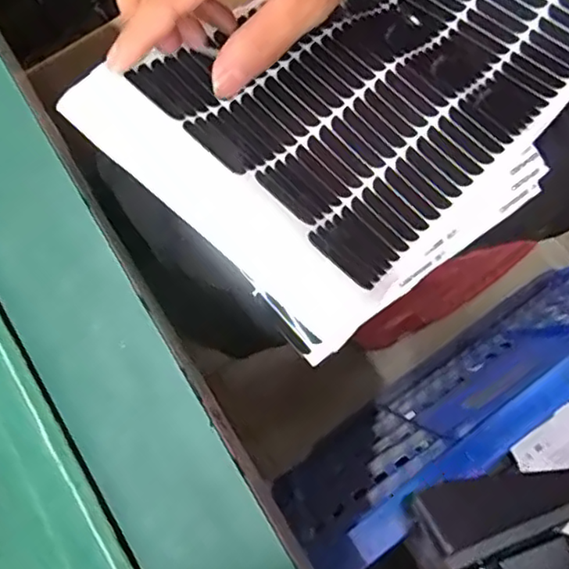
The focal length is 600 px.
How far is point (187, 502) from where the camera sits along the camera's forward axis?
253 mm

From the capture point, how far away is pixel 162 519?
0.251 m

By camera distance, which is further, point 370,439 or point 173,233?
point 370,439

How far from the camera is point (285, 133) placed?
30.4 centimetres

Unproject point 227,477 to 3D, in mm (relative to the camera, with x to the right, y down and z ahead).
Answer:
(-23, 78, 256)

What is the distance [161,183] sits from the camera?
0.278 metres

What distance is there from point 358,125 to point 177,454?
0.184 metres

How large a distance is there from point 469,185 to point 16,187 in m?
0.225

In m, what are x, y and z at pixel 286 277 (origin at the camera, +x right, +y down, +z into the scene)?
(0.001, -0.004, 0.275)

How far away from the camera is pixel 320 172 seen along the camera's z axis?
0.989 feet

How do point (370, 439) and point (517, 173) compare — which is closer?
point (517, 173)

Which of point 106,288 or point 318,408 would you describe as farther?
point 318,408

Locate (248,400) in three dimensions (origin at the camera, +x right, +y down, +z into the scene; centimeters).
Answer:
(-5.5, 17.7, 95.9)

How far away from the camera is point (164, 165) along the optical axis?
0.909 feet

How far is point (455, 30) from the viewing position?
0.360 metres

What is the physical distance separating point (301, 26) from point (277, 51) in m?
0.016

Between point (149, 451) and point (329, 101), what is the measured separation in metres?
0.192

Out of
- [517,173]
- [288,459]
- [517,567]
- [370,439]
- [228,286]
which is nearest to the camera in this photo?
[517,567]

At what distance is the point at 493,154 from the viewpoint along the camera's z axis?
0.317 meters

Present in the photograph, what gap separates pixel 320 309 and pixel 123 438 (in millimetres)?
97

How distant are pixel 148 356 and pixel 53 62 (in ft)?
1.552

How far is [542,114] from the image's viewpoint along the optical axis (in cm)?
33.7

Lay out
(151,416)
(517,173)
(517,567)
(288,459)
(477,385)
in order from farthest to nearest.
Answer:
(288,459), (477,385), (517,173), (151,416), (517,567)
